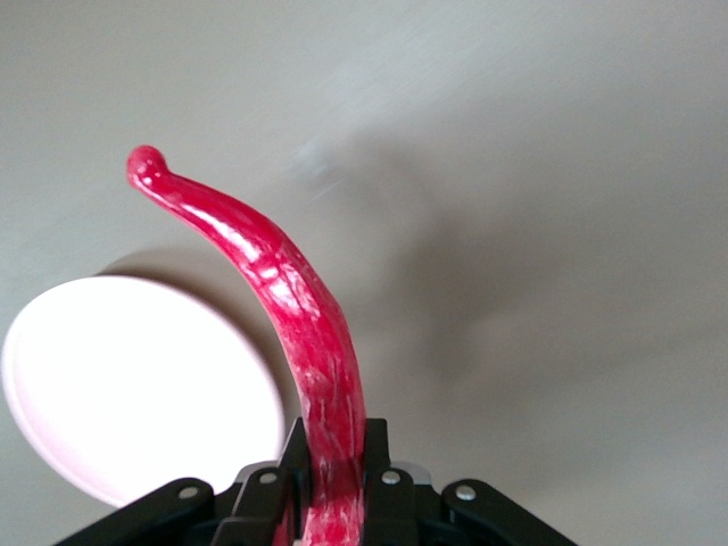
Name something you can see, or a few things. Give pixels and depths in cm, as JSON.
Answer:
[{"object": "red chili pepper", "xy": [299, 306], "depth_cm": 12.3}]

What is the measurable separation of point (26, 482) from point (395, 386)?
347 millimetres

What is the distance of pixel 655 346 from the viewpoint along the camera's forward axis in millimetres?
265

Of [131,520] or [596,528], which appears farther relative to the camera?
[596,528]

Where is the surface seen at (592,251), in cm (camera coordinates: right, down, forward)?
(12.8, -1.5, 25.1)

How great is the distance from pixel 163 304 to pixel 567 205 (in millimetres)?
255

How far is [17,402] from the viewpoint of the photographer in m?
0.32

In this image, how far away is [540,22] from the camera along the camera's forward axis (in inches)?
8.47

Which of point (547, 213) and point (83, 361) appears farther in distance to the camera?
point (83, 361)

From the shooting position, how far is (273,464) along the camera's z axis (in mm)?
130

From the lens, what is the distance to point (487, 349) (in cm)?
28.1

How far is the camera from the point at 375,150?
24.7 cm

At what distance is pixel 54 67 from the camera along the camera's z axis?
0.25 meters

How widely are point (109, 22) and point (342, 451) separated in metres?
0.26

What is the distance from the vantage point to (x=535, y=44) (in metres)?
0.22

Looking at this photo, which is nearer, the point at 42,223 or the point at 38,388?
the point at 42,223

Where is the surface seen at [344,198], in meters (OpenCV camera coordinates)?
(-0.014, -0.047, 0.259)

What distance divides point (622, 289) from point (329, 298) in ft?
0.67
